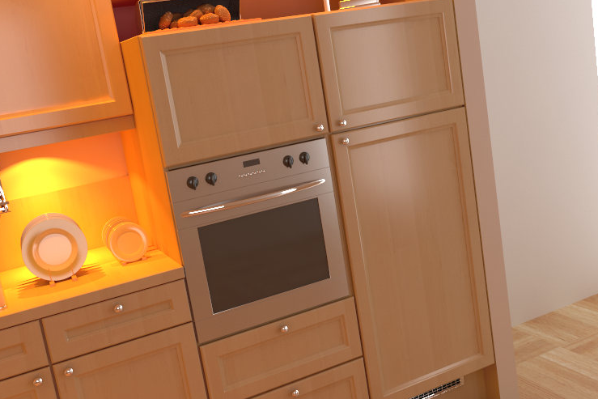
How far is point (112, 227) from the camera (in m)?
2.554
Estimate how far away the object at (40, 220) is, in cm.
239.1
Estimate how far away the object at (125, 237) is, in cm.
249.8
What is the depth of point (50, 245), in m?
2.341
